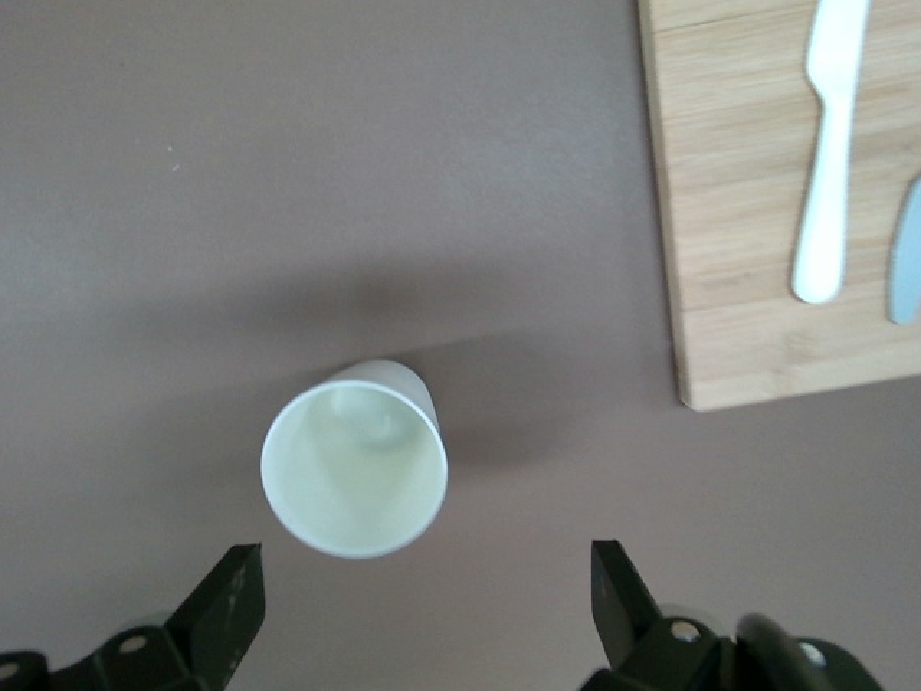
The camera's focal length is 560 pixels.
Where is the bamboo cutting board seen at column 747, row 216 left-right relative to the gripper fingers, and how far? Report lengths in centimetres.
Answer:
right: 15.1
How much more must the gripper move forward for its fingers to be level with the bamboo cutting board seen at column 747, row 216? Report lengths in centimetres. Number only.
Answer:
12.0
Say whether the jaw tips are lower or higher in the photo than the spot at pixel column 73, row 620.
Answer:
higher
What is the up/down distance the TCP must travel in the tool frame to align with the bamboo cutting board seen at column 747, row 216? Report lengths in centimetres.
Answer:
up: 11.1
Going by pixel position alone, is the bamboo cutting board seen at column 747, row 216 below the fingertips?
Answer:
no
